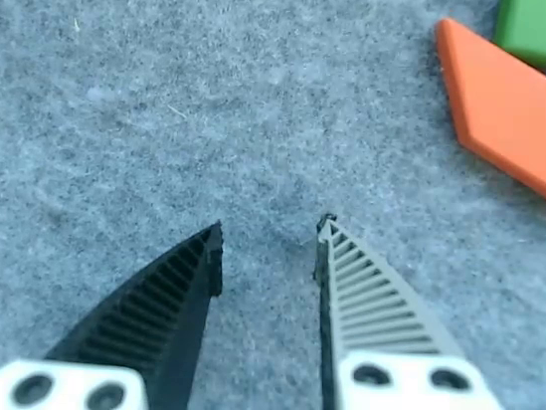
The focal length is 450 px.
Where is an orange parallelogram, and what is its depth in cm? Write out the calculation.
Location: (504, 102)
Endpoints: (475, 152), (528, 66)
Size in the image = sqrt((528 - 475)^2 + (152 - 66)^2) = 101 px
True size: about 2.6 cm
Distance from the camera = focal length * true size / size in the image = 450 * 2.6 / 101 = 11.6 cm
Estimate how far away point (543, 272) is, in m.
0.122
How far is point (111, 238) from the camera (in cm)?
13.4
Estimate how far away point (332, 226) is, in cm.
12.0
